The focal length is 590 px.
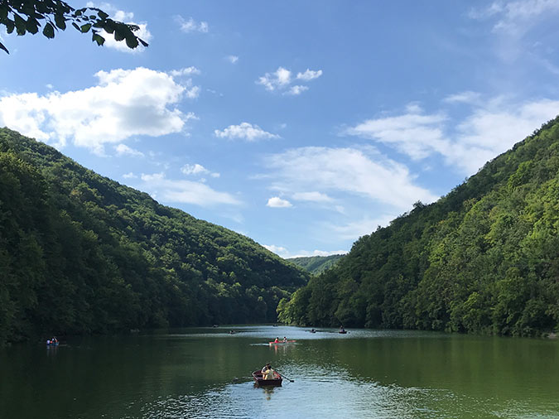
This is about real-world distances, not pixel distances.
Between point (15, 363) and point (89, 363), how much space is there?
5599mm

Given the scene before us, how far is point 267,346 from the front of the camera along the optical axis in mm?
75437

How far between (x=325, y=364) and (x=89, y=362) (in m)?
20.1

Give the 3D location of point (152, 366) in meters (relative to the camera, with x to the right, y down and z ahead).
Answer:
(-10.19, 12.71, 48.21)

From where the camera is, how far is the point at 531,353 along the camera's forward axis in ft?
182

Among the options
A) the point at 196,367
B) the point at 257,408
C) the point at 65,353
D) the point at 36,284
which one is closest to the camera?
the point at 257,408

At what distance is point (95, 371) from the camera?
44.3 m

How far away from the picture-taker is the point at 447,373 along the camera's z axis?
41.3 m

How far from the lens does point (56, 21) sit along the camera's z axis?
23.8ft

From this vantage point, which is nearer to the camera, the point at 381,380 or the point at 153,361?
the point at 381,380

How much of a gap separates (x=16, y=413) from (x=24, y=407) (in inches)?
60.5

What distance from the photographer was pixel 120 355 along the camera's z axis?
5817 centimetres

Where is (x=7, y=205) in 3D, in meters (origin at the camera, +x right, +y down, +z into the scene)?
(-31.25, -0.39, 70.26)

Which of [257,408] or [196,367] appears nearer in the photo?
[257,408]

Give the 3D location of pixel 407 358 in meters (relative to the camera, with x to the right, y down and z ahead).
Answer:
(11.83, 13.85, 53.56)

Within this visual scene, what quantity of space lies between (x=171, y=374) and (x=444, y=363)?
889 inches

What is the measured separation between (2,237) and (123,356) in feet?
67.2

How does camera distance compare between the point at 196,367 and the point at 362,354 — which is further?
the point at 362,354

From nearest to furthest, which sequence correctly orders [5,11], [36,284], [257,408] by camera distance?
[5,11] → [257,408] → [36,284]

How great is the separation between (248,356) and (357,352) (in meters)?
12.3

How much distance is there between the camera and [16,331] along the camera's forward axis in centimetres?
7212

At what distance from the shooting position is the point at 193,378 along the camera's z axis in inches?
1599

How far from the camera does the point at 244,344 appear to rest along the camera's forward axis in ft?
263
